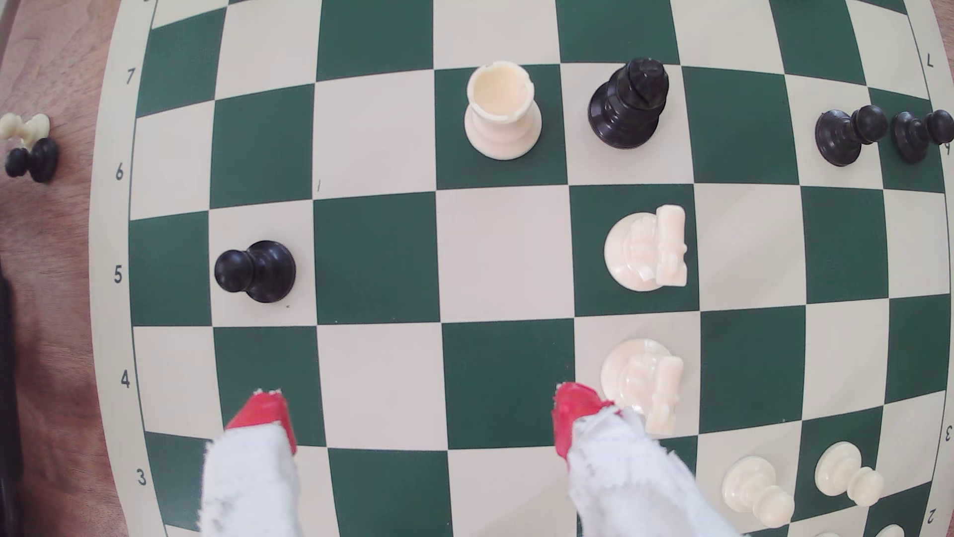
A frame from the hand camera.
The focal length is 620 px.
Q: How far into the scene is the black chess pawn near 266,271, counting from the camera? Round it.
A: ~0.17m
